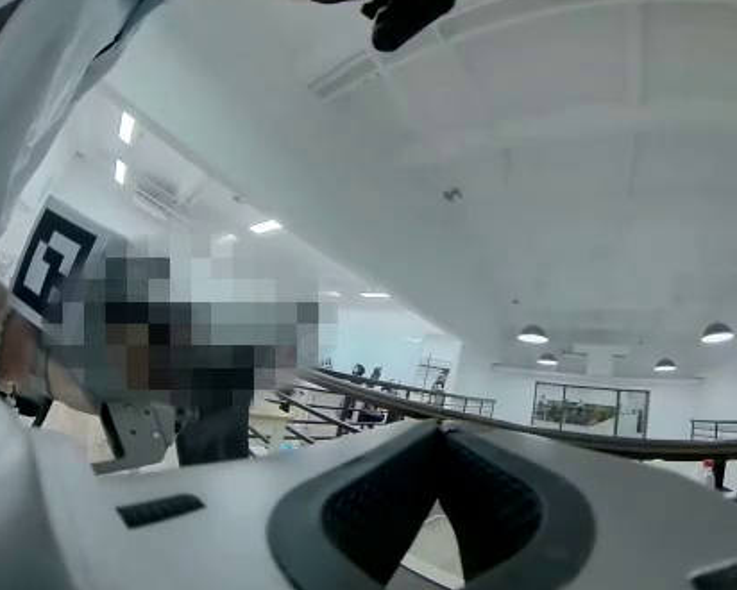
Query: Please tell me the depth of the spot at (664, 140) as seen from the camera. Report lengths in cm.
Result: 130.8
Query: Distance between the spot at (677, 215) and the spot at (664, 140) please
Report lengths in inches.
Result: 47.2
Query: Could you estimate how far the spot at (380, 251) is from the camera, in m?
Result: 3.400
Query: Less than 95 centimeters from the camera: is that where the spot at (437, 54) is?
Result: no
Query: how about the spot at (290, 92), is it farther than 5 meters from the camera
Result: no
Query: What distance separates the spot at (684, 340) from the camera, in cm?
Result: 338.3
